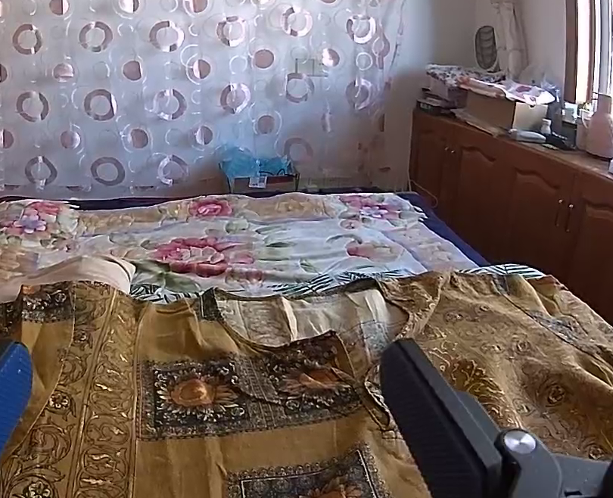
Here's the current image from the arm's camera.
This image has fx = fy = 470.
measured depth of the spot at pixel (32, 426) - 0.25 m
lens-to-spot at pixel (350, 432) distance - 0.32 m
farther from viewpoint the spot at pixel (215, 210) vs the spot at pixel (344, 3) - the spot at pixel (344, 3)
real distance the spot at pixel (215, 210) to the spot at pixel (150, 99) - 0.81 m
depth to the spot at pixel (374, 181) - 2.37 m
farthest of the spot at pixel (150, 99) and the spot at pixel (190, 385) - the spot at pixel (150, 99)
